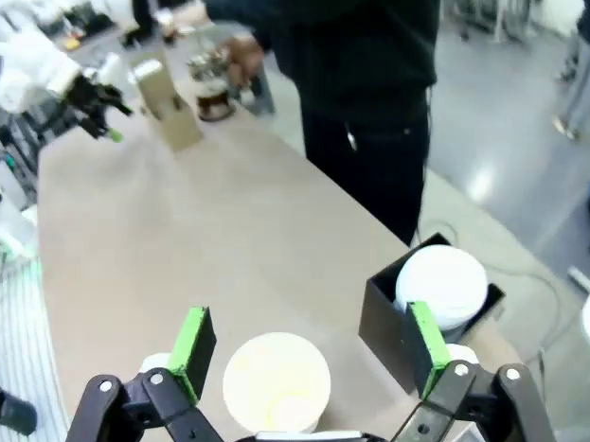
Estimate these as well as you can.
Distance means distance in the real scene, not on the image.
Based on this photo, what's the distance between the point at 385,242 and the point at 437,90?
2.64 m

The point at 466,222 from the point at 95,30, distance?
2.49 m

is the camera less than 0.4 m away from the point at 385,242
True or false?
false

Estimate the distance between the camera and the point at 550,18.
4.05 m

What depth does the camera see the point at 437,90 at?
2.66 m

